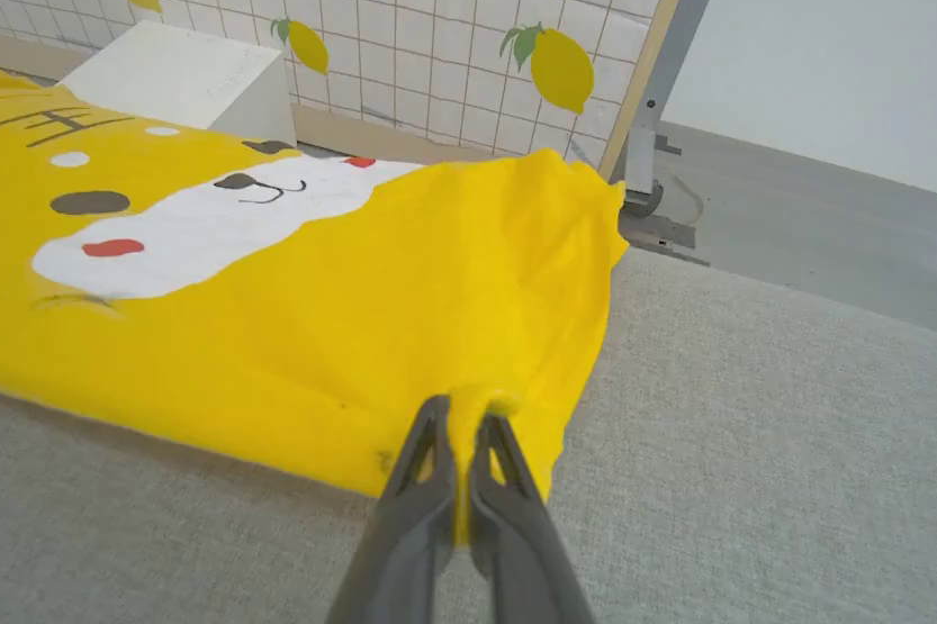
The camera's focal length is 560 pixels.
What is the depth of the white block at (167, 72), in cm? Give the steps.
True size ≈ 25.2 cm
Endpoints: (92, 56), (288, 100)
Apparent size = √((288 - 92)² + (100 - 56)²) = 201 px
Distance = focal length × true size / apparent size = 560 × 25.2 / 201 = 70.2 cm
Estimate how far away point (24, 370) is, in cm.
18.4
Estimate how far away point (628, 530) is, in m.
0.187
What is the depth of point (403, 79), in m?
0.731
